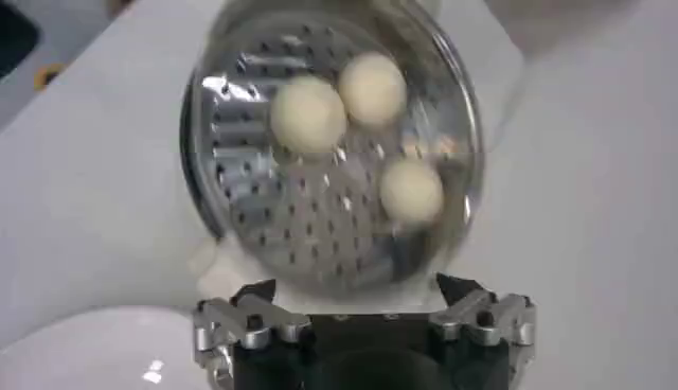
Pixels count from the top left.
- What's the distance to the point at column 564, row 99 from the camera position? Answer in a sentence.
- The camera's distance to the point at column 564, row 99 comes out to 67.7 cm.
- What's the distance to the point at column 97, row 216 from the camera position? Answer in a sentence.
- The camera's distance to the point at column 97, row 216 comes out to 37.4 cm.
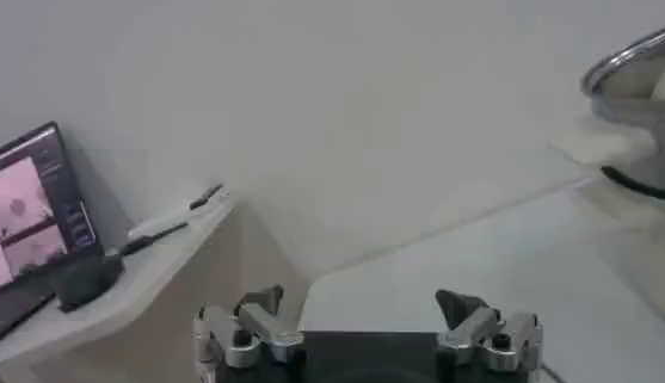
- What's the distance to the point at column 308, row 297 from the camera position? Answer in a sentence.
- The camera's distance to the point at column 308, row 297 comes out to 70.6 cm.
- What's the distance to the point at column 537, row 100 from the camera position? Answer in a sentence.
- The camera's distance to the point at column 537, row 100 comes out to 60.6 cm.
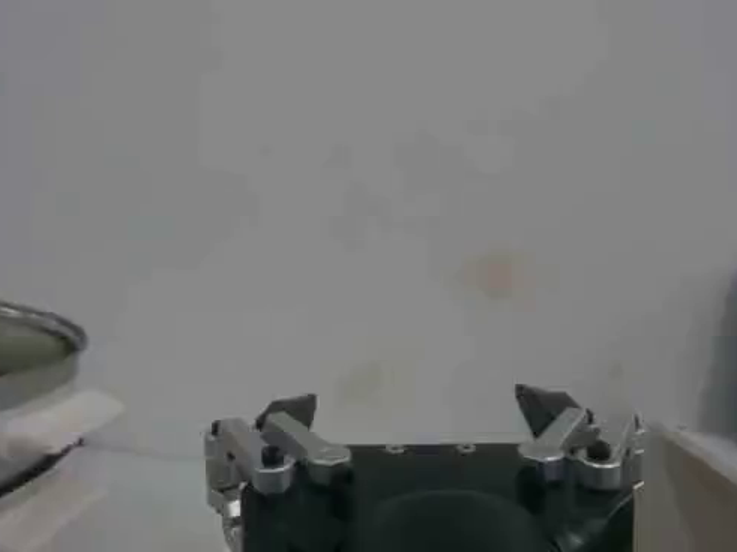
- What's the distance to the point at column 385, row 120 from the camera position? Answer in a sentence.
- The camera's distance to the point at column 385, row 120 comes out to 64.5 cm.
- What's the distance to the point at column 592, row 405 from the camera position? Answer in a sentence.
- The camera's distance to the point at column 592, row 405 comes out to 67.4 cm.
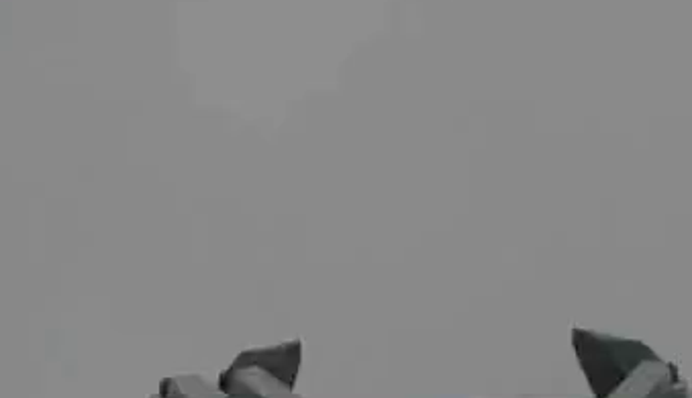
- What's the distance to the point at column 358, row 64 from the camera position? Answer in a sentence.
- The camera's distance to the point at column 358, row 64 comes out to 62.1 cm.
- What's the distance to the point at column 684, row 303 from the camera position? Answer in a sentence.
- The camera's distance to the point at column 684, row 303 comes out to 46.4 cm.
